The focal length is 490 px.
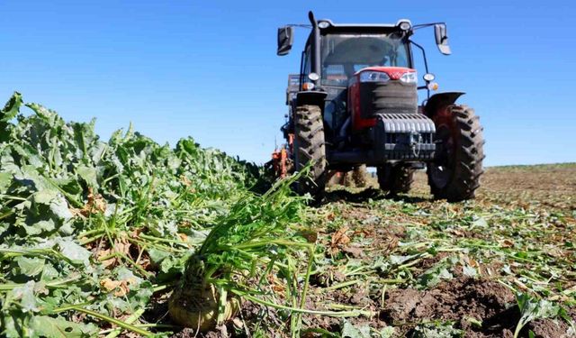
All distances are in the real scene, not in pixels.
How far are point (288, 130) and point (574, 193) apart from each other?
6.00 meters

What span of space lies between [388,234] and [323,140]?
2.52 m

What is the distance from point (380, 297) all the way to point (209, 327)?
36.6 inches

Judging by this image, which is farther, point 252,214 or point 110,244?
point 110,244

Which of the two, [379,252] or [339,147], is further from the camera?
[339,147]

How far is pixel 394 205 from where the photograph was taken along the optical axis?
6.44 m

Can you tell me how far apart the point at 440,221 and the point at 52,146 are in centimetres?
343

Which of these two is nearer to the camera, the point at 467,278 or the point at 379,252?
the point at 467,278

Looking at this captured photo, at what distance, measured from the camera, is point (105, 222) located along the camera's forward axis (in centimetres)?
264

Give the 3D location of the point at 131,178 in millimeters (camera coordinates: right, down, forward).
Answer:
(-1036, 60, 3252)

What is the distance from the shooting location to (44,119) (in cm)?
329

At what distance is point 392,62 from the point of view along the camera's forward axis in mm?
7621

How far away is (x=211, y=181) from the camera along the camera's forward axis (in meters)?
6.41

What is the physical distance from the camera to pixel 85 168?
2934mm

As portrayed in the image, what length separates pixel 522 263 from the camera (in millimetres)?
3180

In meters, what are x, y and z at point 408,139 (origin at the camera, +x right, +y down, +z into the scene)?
(1.54, -0.38, 6.29)

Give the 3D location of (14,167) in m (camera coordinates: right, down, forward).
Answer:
(-1.38, -0.01, 2.48)

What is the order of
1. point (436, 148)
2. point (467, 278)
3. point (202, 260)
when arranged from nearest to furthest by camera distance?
point (202, 260) < point (467, 278) < point (436, 148)

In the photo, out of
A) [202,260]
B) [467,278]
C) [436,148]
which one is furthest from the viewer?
[436,148]

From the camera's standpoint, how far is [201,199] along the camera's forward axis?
4070 mm

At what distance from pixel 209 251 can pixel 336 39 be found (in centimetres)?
606

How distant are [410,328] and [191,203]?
2254mm

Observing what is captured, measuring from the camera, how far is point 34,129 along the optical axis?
313cm
